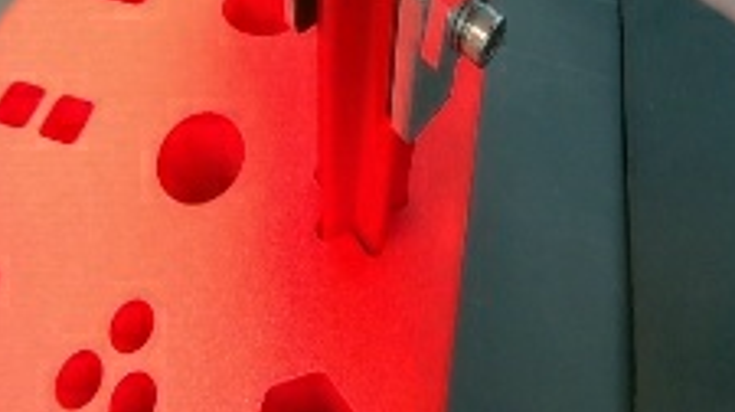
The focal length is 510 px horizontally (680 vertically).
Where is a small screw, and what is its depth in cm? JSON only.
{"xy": [475, 31], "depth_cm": 10.9}
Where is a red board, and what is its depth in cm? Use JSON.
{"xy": [135, 295], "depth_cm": 18.2}
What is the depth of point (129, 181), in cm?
20.4
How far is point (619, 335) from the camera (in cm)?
22.8
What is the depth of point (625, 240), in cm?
25.0
